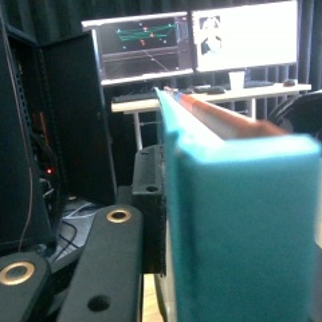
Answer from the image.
Quick one: the surface at (154, 24) or the dark cabinet at (19, 134), which is farther out from the camera?
the surface at (154, 24)
Quick one: the surface at (256, 33) or the surface at (157, 210), which is farther out from the camera?
the surface at (256, 33)
Quick one: the surface at (251, 65) or the surface at (0, 193), which is farther out from the camera?
the surface at (251, 65)
